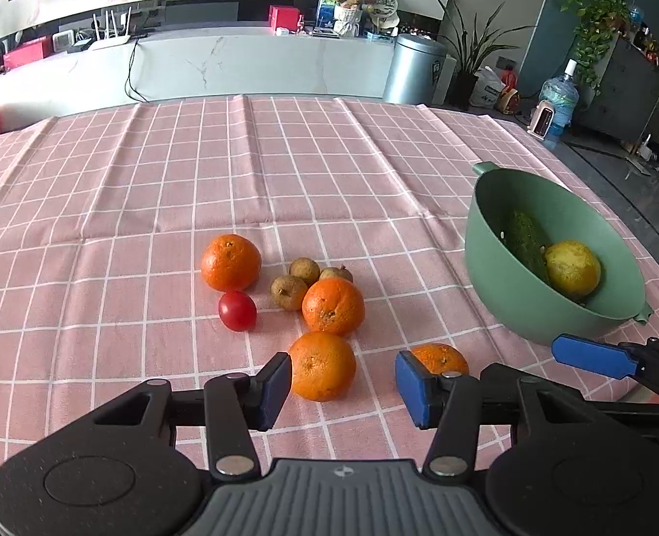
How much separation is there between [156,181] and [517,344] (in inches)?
15.84

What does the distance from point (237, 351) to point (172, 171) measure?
0.247m

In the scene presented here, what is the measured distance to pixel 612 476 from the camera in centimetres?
4.3

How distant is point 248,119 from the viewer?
1.607 feet

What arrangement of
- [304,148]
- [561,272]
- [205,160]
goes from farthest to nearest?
[304,148], [205,160], [561,272]

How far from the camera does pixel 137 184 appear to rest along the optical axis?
0.358 m

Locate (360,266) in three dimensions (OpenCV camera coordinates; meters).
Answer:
(0.027, -0.002, 0.321)

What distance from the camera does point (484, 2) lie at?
1.671 metres

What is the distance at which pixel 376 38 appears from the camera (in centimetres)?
162.9

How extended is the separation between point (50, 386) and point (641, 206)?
2707 mm

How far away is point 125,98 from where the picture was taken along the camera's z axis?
1388mm

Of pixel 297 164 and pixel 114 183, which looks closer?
pixel 114 183

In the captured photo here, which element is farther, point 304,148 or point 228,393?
point 304,148

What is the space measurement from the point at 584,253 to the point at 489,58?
237.3 centimetres

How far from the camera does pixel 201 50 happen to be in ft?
4.481

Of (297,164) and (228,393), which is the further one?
(297,164)

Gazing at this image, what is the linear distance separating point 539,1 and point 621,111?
1275mm

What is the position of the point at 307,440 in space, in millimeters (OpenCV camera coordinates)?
(-14, 107, 209)

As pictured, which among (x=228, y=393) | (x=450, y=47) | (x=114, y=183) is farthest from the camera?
(x=450, y=47)

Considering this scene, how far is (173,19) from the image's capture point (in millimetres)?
1415

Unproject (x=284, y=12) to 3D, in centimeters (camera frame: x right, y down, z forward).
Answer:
(-23.4, -127.0, 147.5)

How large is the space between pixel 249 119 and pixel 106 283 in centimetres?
33.2

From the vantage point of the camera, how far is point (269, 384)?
0.110 meters
